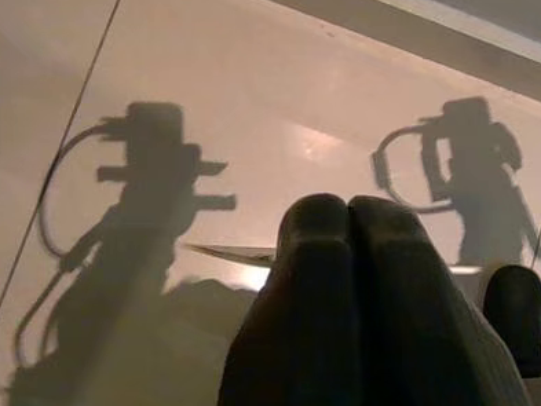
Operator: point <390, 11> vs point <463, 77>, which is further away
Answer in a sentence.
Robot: Point <463, 77> is deeper.
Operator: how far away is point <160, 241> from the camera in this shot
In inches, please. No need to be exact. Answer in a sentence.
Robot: I'd estimate 25 inches.
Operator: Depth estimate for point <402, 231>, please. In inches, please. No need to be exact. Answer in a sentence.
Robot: Point <402, 231> sits about 3 inches away.
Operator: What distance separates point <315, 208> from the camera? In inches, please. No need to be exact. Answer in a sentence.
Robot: Its depth is about 4 inches.
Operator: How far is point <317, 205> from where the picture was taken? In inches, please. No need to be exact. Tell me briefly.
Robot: Around 4 inches.
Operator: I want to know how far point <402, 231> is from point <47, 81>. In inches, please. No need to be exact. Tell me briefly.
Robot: Best guess: 25 inches.
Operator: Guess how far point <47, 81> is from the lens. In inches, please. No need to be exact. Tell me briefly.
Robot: About 25 inches from the camera.
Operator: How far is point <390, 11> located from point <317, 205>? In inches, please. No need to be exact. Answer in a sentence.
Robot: I get 21 inches.
